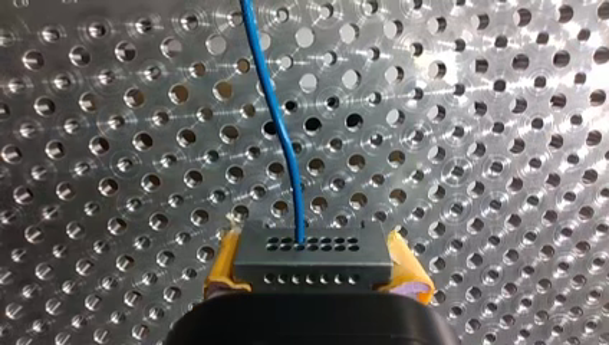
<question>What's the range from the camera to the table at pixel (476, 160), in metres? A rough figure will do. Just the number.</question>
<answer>0.22</answer>
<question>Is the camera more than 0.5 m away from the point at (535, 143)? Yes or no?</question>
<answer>No.</answer>
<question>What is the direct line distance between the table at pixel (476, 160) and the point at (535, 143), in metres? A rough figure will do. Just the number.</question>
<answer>0.03</answer>
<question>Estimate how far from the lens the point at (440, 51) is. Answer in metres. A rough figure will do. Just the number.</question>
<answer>0.20</answer>
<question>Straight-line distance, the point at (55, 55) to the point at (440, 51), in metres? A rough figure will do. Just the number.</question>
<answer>0.17</answer>
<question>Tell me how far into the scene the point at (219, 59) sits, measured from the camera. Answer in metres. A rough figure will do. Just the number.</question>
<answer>0.20</answer>
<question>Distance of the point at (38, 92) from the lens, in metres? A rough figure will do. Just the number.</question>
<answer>0.19</answer>
